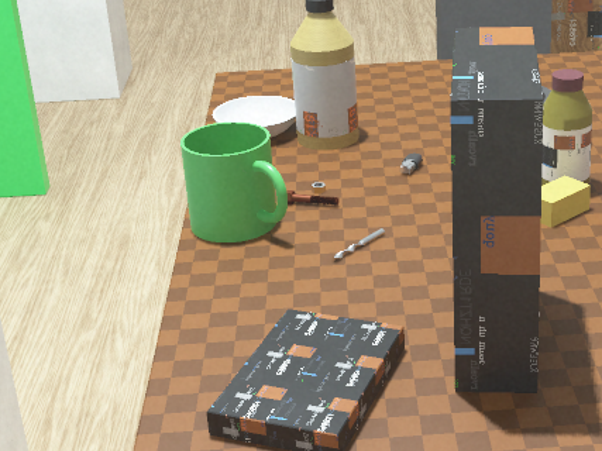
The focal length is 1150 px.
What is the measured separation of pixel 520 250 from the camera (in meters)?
0.78

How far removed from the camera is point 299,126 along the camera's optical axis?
126.9 centimetres

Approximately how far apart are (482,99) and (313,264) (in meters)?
0.34

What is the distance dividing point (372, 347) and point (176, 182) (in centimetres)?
189.2

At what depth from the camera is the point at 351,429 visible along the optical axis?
2.628ft

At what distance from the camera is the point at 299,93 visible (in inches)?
49.12

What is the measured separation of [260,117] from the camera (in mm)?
1346

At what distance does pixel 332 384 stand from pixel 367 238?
0.25m

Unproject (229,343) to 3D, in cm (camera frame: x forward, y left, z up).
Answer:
(92.7, 5.7, -9.3)

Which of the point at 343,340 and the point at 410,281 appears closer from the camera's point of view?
the point at 343,340

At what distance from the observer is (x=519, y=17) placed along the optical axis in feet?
8.19

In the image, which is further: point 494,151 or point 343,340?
point 343,340

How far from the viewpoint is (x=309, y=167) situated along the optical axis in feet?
4.02

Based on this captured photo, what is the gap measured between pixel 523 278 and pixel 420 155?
429 mm

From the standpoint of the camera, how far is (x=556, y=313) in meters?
0.93

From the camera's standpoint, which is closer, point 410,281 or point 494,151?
point 494,151

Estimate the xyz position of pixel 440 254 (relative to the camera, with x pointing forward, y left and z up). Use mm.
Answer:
(1032, -125, -26)
